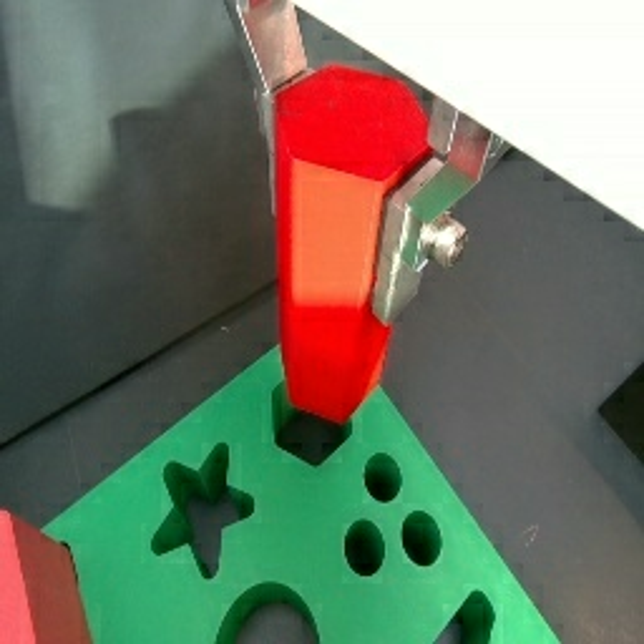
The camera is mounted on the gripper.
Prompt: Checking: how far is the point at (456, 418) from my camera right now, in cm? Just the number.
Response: 30.1

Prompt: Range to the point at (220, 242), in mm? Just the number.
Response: 327

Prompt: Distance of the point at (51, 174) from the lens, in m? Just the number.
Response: 0.275

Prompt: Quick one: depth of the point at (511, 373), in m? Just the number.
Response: 0.319

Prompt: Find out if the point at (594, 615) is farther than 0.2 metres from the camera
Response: yes

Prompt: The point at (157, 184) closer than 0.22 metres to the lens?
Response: no

